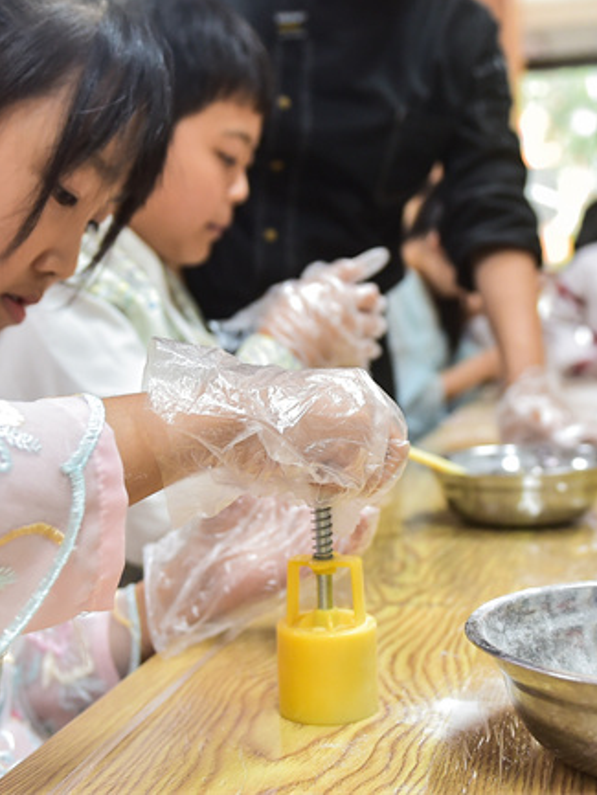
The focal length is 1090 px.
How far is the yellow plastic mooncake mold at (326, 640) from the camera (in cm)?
69.3
